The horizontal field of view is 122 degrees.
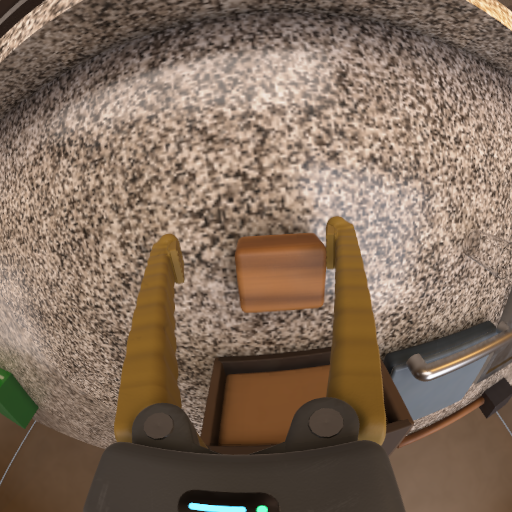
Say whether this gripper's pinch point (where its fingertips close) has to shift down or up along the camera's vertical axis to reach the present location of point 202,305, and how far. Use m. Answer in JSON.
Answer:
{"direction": "down", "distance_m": 0.085}

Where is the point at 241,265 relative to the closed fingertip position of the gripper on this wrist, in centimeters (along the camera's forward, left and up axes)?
(1.8, 1.2, -2.2)

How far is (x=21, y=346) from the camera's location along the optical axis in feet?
1.349

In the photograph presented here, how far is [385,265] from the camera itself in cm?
31.7

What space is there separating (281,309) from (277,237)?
3.32 inches

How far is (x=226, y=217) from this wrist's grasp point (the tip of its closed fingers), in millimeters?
77

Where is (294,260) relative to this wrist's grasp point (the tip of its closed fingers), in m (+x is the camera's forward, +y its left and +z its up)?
(0.016, -0.043, -0.017)

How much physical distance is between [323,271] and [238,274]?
0.304ft

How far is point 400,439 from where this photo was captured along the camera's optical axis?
8.36 inches

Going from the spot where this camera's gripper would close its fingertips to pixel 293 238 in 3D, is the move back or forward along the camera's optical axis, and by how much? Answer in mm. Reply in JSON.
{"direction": "forward", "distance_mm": 41}

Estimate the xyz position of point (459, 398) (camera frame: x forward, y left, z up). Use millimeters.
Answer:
(404, -556, -390)

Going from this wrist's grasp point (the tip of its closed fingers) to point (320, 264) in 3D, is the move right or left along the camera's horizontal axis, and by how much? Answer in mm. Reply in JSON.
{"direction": "right", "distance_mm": 72}

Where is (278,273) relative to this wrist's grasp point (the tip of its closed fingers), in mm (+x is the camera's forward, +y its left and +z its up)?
(21, -27, -31)

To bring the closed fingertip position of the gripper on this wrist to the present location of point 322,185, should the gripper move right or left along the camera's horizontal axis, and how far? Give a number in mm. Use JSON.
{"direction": "right", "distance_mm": 85}

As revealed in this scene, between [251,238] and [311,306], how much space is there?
10.7 cm

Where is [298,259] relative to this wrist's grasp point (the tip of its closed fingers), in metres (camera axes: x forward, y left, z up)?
(0.016, -0.048, -0.016)

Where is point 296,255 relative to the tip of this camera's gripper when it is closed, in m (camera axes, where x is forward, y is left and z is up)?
(0.014, -0.045, -0.012)

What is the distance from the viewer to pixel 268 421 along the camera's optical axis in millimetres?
269

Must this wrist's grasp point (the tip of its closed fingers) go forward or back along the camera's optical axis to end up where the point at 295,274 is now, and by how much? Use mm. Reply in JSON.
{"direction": "forward", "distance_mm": 22}

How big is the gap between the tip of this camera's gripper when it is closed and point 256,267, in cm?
3.1
